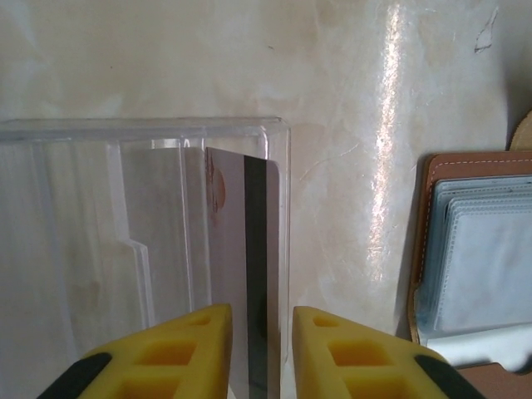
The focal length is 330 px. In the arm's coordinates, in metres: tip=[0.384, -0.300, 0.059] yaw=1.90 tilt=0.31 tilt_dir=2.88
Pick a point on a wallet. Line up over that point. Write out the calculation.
Wallet: pixel (486, 258)
Going straight down, the gripper lands at: (263, 321)
Gap right in the image ≈ 0.100 m
Gap up in the image ≈ 0.003 m
Image right, in the arm's axes = (cos(yaw), sin(yaw)) = (cos(1.90), sin(1.90)) = (-0.323, 0.946)
Image up, in the arm's axes = (-sin(yaw), cos(yaw)) = (-0.946, -0.323)
Move = gap right × image right + gap up × image up = 0.100 × (-0.323, 0.946) + 0.003 × (-0.946, -0.323) = (-0.035, 0.094) m
Goal = tip + move = (0.384, -0.300) + (-0.035, 0.094) = (0.349, -0.206) m
Distance to move = √((-0.035)² + 0.094²) = 0.100 m
Lined up already (within 0.02 m)? 0.100 ≥ 0.02, so no
